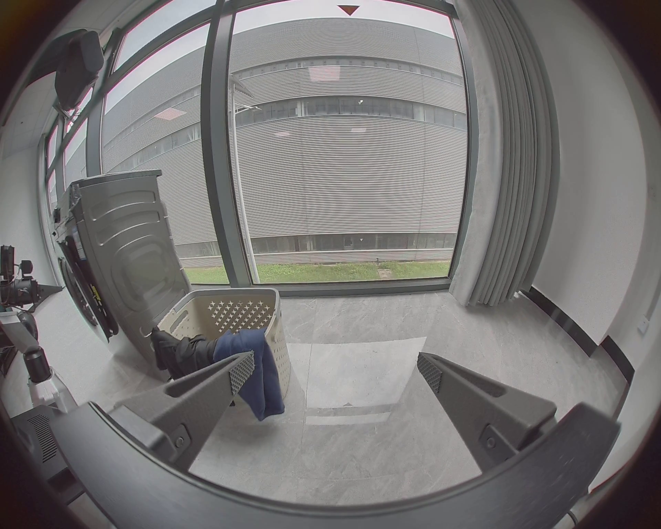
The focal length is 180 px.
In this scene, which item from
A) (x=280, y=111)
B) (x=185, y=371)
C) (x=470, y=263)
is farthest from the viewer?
(x=470, y=263)

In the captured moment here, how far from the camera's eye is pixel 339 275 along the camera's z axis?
117.7cm

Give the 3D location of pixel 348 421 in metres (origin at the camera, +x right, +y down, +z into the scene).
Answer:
(0.056, 0.513, 0.467)

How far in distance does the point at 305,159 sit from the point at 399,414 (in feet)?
3.934

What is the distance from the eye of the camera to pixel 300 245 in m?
1.086

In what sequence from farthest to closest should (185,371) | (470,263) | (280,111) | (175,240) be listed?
(175,240) → (470,263) → (280,111) → (185,371)

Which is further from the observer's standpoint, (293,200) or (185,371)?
(293,200)

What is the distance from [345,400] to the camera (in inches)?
21.18

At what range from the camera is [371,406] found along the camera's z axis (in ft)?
1.668

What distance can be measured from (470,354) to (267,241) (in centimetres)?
124.7

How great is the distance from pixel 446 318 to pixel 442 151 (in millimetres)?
971

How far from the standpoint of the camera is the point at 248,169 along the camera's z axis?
0.884m

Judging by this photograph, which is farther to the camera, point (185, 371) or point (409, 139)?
point (409, 139)

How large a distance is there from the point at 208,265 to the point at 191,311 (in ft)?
2.256

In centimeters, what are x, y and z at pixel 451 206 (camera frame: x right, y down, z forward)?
(76.4, -36.5, 98.0)

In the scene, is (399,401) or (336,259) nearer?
(399,401)

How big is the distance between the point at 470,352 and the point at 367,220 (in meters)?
0.879

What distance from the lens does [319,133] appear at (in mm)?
815

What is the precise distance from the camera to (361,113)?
2.508 ft

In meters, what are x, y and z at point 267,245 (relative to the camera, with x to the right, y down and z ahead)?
(-0.395, -0.120, 1.081)

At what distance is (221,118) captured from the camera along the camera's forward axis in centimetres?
69.8

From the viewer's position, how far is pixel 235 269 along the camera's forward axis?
3.253ft

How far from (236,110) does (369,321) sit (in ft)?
4.534
